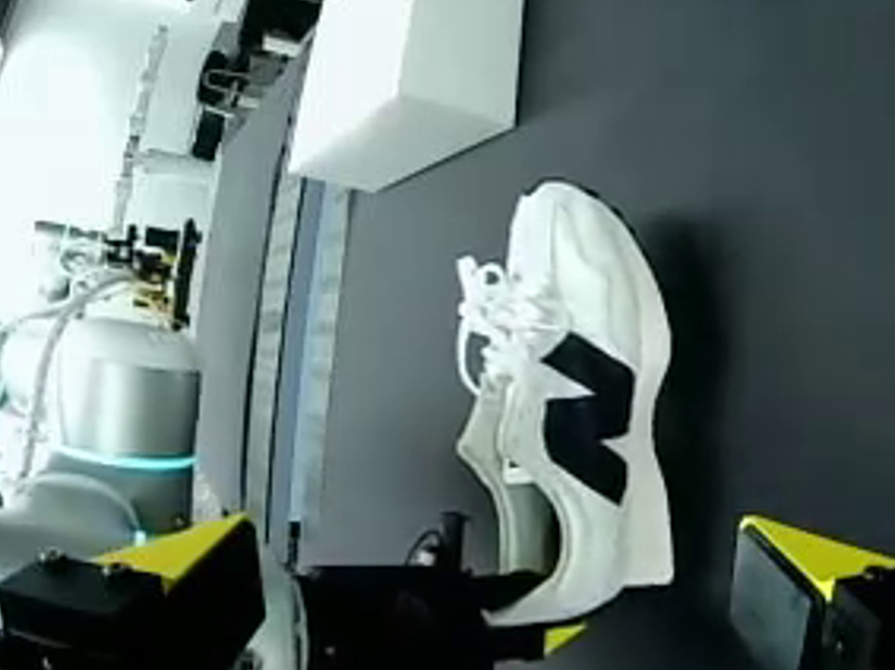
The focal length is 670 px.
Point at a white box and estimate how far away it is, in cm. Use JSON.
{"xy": [422, 23], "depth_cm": 63.5}
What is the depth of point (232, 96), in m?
3.52
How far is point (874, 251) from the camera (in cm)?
34.8
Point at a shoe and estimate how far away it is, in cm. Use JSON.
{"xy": [567, 323], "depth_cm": 40.7}
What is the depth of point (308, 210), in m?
1.35
